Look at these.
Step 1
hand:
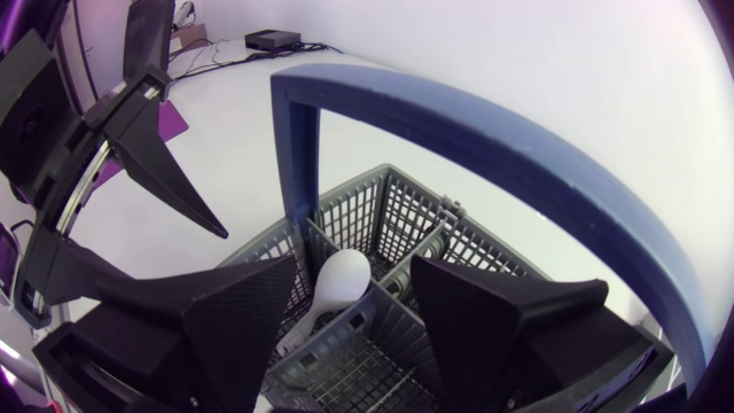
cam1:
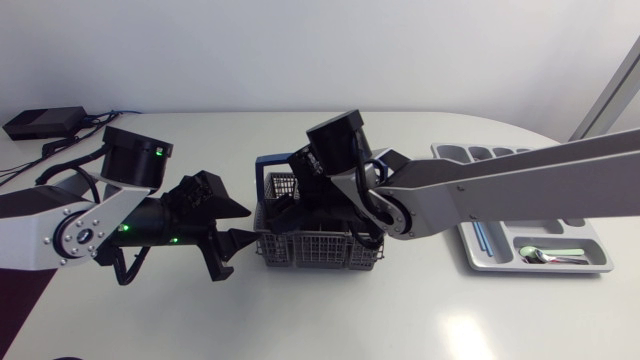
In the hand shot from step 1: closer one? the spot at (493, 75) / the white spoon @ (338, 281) the white spoon @ (338, 281)
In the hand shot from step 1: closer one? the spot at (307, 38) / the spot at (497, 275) the spot at (497, 275)
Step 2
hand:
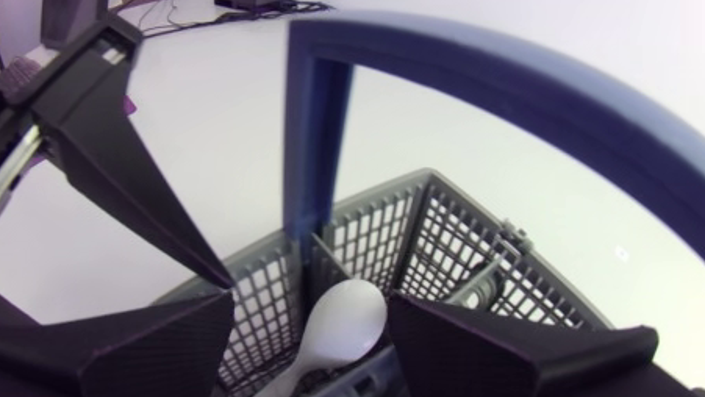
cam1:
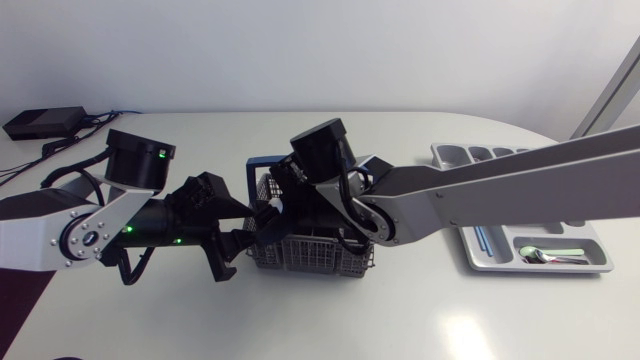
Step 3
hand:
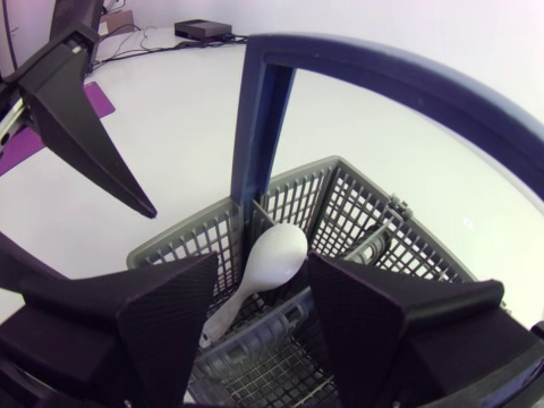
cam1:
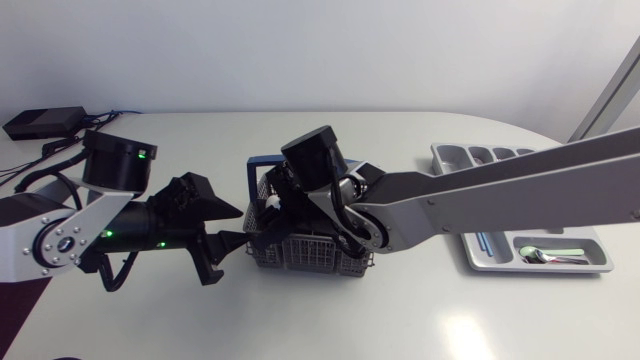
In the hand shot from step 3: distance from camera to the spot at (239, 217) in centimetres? 14.3 cm
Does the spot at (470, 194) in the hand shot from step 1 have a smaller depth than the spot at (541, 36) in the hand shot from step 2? yes
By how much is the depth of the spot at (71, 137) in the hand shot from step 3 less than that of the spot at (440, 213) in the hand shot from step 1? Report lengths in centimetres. 9.3 cm
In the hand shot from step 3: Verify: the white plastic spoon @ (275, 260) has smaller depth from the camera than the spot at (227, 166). yes
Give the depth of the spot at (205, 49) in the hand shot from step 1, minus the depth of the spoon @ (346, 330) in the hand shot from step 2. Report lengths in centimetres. 82.1 cm
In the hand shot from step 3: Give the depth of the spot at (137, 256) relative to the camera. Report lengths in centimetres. 11.1 cm
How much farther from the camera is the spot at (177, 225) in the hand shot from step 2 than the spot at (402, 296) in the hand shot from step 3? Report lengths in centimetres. 5.0 cm
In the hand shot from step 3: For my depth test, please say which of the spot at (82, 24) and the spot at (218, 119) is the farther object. the spot at (218, 119)
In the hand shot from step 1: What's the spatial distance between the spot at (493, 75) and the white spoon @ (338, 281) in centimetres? 59.2 cm
